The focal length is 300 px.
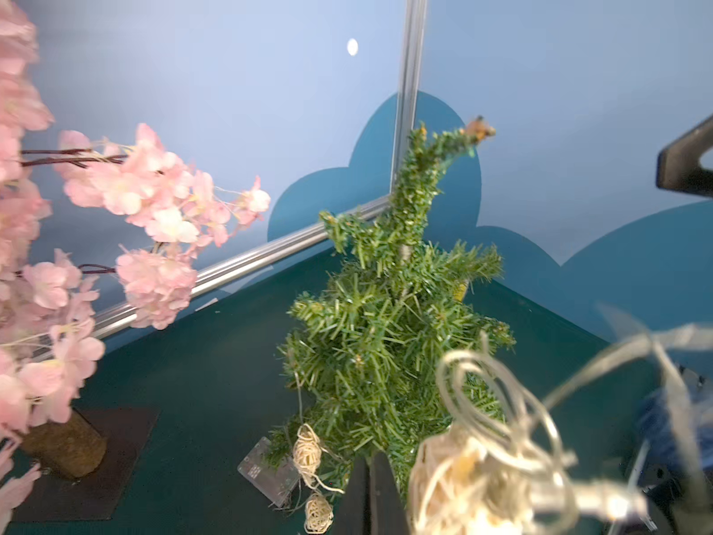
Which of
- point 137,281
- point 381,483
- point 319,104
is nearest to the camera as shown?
point 381,483

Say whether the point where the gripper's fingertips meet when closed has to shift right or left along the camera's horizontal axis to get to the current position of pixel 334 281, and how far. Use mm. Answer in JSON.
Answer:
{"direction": "left", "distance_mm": 21}

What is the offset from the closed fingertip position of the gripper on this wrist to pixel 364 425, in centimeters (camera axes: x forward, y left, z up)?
(12.7, -0.2, -5.5)

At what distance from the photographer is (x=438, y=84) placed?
26.83 inches

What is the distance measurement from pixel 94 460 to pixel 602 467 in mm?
706

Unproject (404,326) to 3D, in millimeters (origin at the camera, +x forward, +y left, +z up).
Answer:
(204, -34, -39)

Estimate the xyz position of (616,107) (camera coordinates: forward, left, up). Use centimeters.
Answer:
(47.8, -41.8, 23.9)

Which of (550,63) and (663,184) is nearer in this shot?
(663,184)

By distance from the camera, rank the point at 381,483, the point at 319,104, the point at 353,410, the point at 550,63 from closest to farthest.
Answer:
1. the point at 381,483
2. the point at 353,410
3. the point at 550,63
4. the point at 319,104

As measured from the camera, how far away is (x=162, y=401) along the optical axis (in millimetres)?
468

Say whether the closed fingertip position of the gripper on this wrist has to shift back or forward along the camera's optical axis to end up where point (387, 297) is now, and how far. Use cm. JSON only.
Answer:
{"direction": "forward", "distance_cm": 11.5}

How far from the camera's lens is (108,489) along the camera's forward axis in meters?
0.379

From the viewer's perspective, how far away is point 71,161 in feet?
0.856

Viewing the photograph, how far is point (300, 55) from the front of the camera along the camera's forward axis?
56.5 cm

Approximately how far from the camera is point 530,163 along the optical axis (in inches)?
23.58

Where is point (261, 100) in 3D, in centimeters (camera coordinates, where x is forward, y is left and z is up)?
(55.6, 16.5, 27.4)

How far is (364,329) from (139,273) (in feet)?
0.696

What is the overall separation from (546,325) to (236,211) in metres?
0.616

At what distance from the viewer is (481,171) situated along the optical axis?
26.78 inches

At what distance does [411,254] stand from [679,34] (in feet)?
1.746

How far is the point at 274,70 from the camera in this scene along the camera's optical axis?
548 millimetres

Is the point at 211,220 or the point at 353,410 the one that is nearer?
the point at 353,410

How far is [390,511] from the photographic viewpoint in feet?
0.214

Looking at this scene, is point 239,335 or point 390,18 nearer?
point 239,335

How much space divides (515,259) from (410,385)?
59.1 cm

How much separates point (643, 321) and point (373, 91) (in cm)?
70.8

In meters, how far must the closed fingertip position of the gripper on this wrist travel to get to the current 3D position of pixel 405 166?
0.139
